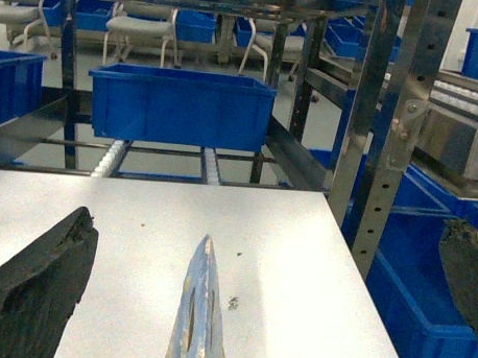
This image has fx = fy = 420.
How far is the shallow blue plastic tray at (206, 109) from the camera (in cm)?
104.9
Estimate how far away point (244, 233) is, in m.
0.57
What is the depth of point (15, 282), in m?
0.07
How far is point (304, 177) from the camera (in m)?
0.95
